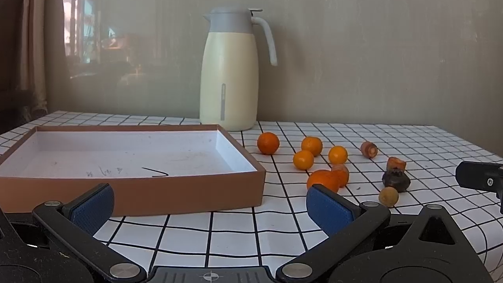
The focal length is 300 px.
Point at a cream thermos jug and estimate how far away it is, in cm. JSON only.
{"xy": [230, 75], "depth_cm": 63.3}
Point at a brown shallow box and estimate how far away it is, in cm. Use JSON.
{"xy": [157, 169], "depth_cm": 43.8}
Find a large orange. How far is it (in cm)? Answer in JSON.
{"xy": [267, 142], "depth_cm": 51.2}
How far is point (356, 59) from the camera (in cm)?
74.6
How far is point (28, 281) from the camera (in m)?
0.049
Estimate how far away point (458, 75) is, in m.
0.723
